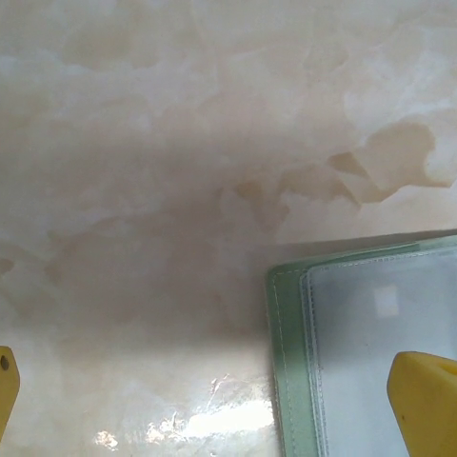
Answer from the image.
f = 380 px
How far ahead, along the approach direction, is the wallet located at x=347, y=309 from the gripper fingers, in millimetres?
42 millimetres
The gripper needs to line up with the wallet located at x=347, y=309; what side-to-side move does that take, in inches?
2.1 inches to the right
